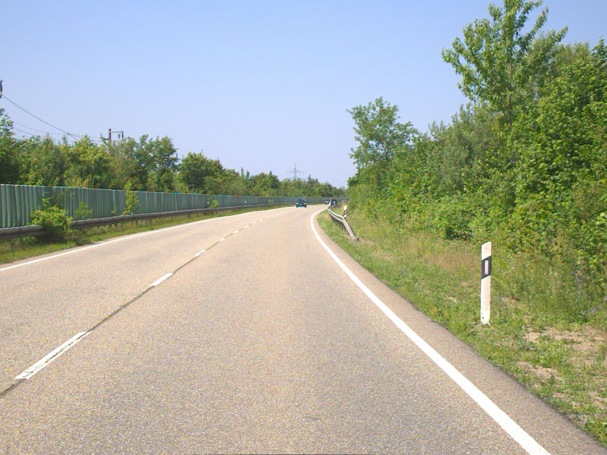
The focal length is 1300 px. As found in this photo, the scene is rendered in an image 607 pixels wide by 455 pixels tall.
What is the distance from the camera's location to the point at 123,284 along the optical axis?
2258 cm

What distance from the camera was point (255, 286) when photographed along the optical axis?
22.9 m

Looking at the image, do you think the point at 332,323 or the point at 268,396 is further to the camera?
the point at 332,323

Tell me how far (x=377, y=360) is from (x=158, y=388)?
9.31ft

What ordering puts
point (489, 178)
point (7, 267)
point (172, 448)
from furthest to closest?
point (489, 178) > point (7, 267) > point (172, 448)

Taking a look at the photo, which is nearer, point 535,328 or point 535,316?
point 535,328

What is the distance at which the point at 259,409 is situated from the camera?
9.51 metres

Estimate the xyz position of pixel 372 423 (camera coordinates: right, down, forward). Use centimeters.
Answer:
(47, 133, 892)

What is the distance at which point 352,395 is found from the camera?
10.3 metres

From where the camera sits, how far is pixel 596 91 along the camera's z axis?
83.4ft

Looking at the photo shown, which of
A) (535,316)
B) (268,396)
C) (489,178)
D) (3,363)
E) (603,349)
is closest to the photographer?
(268,396)

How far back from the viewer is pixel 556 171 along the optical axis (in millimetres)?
26648

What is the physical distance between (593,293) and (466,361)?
576cm

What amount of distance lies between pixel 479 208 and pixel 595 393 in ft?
89.6

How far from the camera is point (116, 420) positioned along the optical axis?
29.1 ft

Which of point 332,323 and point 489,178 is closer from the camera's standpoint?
point 332,323

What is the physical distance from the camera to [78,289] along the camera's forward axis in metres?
21.2

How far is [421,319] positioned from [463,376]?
556 cm

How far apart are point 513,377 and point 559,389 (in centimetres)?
65

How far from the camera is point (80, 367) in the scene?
37.8 feet

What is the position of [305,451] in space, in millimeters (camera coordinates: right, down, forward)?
(16, 1365, 7964)

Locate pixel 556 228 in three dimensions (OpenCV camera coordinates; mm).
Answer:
(4888, 10, 25155)

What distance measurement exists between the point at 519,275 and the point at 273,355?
490 inches
